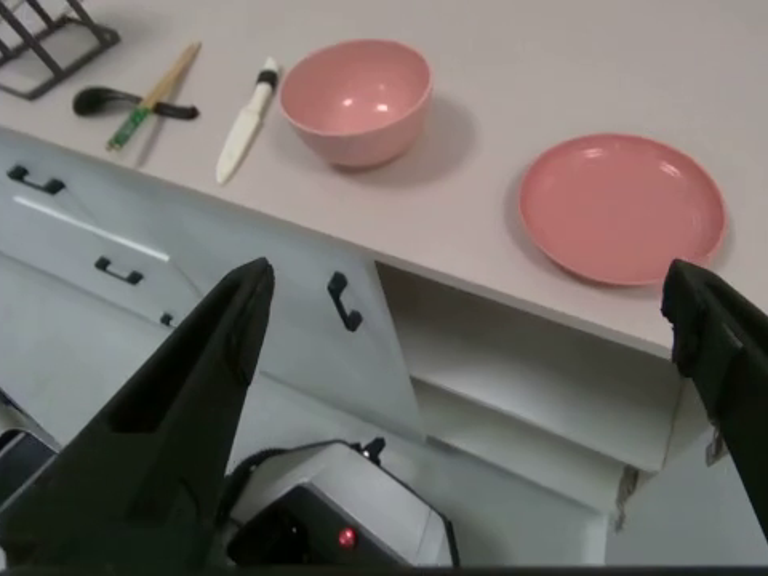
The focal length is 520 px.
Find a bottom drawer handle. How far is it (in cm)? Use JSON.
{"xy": [103, 264], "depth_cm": 95.4}
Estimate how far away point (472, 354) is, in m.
0.779
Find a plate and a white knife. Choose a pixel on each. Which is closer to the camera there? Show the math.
Plate: pixel (621, 200), depth: about 46.2 cm
White knife: pixel (252, 114), depth: about 57.1 cm
Depths: 46.2 < 57.1
Closer to the camera: plate
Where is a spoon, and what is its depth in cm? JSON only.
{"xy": [95, 98], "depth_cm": 60.1}
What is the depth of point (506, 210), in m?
0.469
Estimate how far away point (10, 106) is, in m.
0.653
